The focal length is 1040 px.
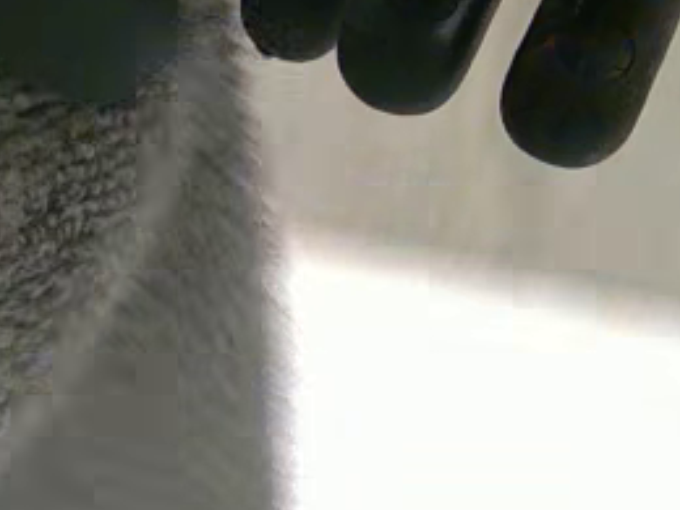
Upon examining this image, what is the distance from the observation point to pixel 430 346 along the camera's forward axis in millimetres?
521

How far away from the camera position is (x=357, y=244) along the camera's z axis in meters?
0.66

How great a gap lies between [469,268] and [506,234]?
74 millimetres

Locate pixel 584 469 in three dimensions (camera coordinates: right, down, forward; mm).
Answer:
(94, 82, 422)

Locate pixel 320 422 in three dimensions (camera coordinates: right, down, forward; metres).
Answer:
(-0.009, 0.069, 0.440)

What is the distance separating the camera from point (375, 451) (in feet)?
1.39

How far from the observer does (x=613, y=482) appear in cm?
41.6

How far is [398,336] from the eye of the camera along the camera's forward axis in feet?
1.75

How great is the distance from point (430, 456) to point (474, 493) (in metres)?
0.03

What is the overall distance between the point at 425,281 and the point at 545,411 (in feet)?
0.51

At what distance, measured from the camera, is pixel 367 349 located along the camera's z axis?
512 millimetres

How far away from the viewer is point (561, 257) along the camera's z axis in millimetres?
664

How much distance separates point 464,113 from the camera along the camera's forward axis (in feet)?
2.25

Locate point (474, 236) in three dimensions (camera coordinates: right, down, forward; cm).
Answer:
(8.9, -1.4, 70.6)

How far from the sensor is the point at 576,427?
45.4 cm
